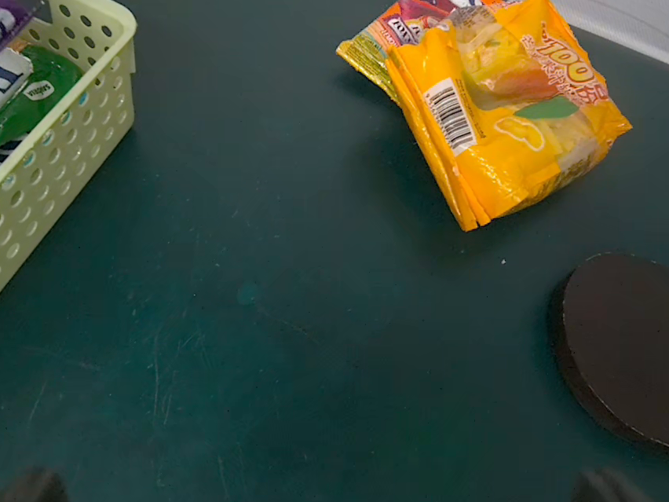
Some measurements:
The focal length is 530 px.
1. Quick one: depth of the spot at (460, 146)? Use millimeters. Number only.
355
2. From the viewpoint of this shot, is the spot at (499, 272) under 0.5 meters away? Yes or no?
yes
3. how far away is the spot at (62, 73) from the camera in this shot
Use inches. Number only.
13.1
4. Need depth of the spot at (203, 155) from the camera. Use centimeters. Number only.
37.5
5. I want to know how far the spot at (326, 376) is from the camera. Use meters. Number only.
0.326
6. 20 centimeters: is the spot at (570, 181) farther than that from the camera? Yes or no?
yes
